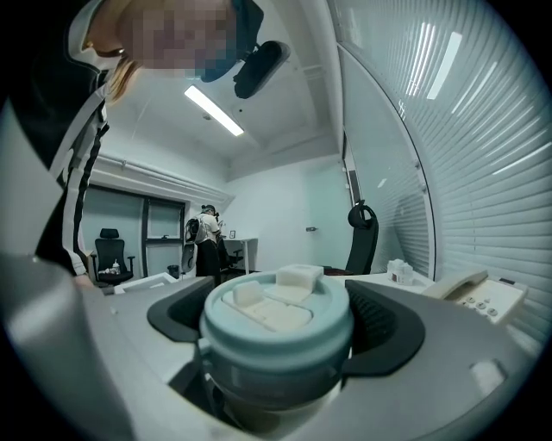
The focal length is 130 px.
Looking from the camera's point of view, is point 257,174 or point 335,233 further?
point 257,174

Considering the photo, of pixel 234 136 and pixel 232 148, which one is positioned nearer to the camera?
pixel 234 136

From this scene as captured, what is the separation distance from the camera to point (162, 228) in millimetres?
2301

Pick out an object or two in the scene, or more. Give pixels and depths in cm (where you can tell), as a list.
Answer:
- office chair (362,238): 74.2 cm
- standing person (207,239)
- lid (279,323)

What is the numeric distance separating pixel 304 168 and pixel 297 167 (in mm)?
163

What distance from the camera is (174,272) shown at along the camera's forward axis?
7.466ft

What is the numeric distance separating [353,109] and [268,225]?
2.494 meters

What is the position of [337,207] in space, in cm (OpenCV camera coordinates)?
(110.7, -20.1, 231.7)

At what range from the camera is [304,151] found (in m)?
2.723

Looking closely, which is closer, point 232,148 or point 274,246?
point 274,246

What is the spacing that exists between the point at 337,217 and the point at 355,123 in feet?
5.361

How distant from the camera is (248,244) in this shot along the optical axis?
10.152 feet

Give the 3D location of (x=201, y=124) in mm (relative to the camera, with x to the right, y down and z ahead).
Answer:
(-1700, -2062, 2261)

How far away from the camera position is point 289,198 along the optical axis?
275.2cm

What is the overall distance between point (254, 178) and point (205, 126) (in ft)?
5.630

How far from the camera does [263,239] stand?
2.928 meters

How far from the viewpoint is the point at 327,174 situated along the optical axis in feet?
8.053

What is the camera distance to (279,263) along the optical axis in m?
2.716
